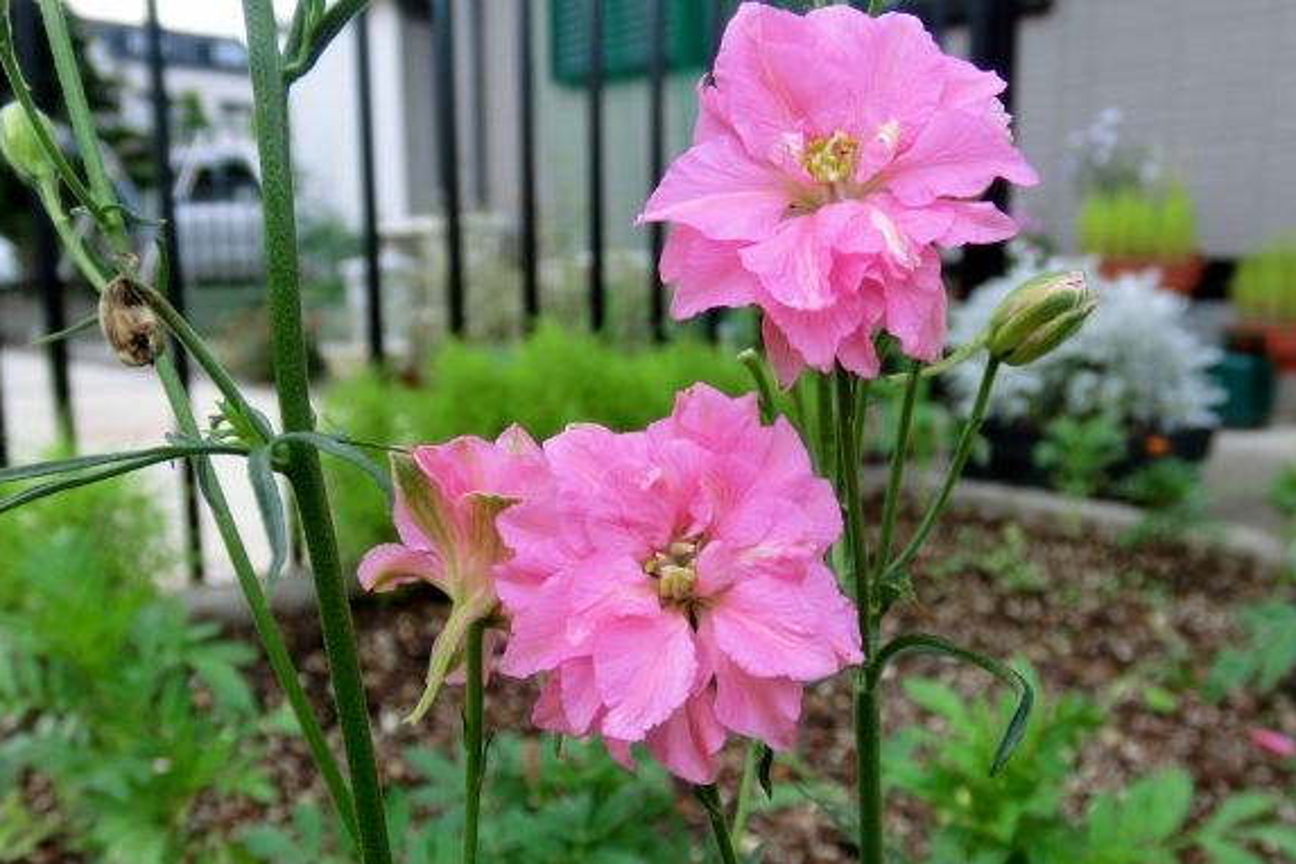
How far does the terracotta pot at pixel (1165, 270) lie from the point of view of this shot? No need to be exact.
295 centimetres
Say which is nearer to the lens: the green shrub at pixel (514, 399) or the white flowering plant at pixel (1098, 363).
The green shrub
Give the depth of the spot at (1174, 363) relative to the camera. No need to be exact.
220 centimetres
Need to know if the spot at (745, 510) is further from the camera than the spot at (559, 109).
No
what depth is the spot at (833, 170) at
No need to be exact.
91 centimetres
